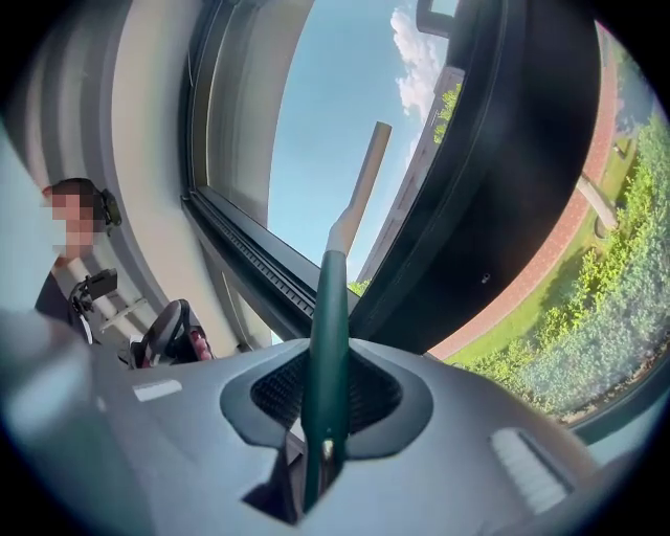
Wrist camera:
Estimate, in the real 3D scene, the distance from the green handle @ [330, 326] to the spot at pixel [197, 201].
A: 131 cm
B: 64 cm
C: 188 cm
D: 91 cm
B
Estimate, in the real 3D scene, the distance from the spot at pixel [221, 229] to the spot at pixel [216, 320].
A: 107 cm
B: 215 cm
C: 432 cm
A
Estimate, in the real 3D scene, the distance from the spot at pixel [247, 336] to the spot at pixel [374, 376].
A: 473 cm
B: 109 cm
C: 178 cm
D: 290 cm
C
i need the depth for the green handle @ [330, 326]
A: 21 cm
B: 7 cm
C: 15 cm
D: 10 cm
D
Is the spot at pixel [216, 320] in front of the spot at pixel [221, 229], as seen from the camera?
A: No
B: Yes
A
